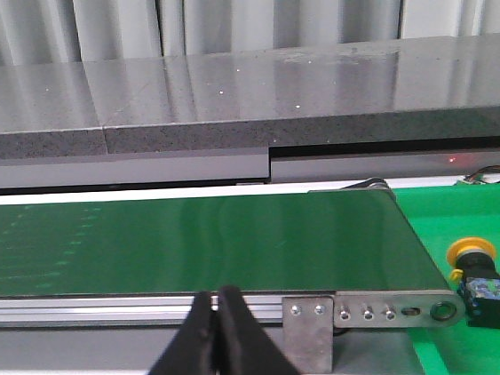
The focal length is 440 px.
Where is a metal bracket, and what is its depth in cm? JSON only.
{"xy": [309, 315], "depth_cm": 29.7}
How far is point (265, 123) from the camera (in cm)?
56.9
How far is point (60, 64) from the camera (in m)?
1.143
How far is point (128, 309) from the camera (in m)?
0.313
